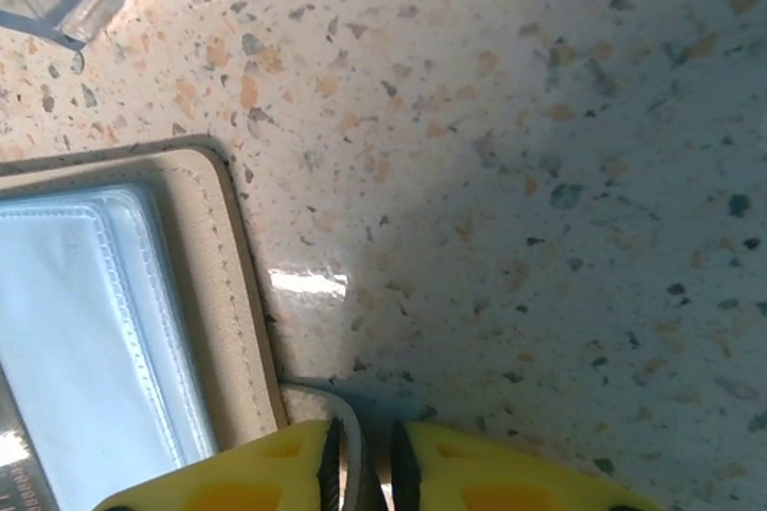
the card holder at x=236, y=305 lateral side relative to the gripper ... Left.
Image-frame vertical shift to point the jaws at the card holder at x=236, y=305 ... Up.
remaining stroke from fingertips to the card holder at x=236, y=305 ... 7 mm.
